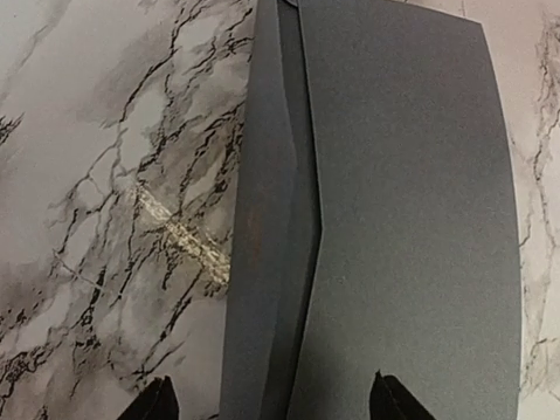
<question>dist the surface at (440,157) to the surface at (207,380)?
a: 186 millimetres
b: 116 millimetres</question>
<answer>b: 116 millimetres</answer>
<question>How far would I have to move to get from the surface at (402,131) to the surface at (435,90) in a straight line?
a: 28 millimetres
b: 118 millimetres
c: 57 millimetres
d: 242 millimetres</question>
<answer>a: 28 millimetres</answer>
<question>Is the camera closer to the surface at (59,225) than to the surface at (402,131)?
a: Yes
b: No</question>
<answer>a: Yes</answer>
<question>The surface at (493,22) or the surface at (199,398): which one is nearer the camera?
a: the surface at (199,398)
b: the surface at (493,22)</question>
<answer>a: the surface at (199,398)</answer>
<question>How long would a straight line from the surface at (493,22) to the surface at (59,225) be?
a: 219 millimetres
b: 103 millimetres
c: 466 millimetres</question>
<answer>a: 219 millimetres</answer>
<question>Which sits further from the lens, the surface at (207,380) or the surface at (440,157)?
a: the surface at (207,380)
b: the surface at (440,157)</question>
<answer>b: the surface at (440,157)</answer>
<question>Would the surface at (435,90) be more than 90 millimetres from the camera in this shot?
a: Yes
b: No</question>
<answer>a: Yes</answer>
